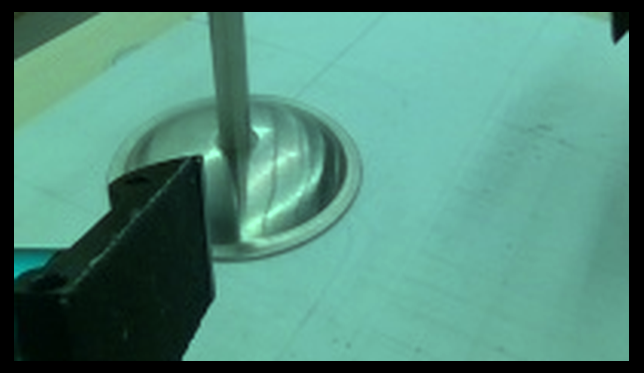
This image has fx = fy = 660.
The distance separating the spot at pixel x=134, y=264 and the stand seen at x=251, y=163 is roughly 32 cm.
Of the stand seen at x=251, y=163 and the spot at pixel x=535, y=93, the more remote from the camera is the spot at pixel x=535, y=93.
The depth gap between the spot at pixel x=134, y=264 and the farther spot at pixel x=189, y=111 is 36 cm.
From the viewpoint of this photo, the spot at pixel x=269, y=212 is 37 cm away.
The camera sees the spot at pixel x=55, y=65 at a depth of 51 cm.
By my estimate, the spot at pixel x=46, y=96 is 48 cm from the camera.
